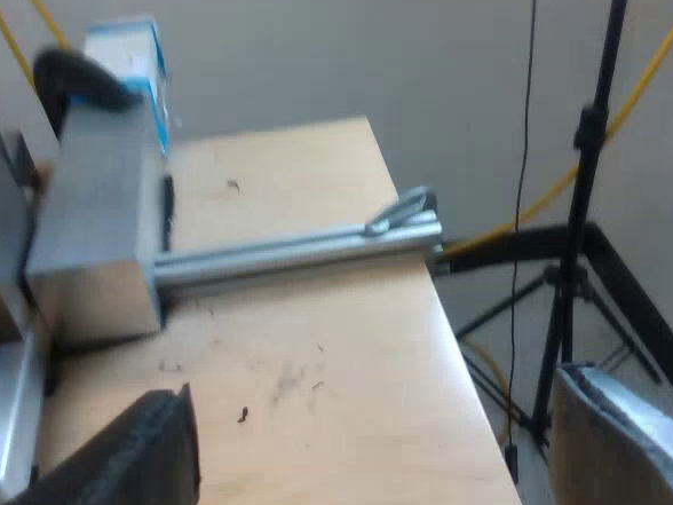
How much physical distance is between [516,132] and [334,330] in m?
1.002

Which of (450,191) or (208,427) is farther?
(450,191)

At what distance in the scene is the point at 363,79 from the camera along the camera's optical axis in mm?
1290

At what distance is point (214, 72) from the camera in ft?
4.039

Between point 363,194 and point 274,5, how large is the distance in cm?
61.6

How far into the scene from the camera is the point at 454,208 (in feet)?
4.991

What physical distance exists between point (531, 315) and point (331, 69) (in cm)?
70.5

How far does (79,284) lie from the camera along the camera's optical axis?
509 mm

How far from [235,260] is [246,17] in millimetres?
730

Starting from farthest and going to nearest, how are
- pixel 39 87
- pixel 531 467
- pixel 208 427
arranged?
pixel 531 467 > pixel 39 87 > pixel 208 427

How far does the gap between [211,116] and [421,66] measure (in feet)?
1.293

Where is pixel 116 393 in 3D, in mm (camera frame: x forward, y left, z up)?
(510, 159, -102)

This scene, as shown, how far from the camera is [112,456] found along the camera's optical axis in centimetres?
9.0

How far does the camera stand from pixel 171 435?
0.104m

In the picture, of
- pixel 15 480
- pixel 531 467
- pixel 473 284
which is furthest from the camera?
pixel 473 284

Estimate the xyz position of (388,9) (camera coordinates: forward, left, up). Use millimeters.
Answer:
(1214, -90, 415)

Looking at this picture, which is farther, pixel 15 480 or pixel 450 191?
pixel 450 191

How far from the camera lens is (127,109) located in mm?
698

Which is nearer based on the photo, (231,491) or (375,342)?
(231,491)

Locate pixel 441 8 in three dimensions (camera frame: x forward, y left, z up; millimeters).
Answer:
(1230, -182, 423)

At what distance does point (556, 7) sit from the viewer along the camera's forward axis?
50.34 inches

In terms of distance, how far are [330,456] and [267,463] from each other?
4.1 cm

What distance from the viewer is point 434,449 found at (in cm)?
45.1
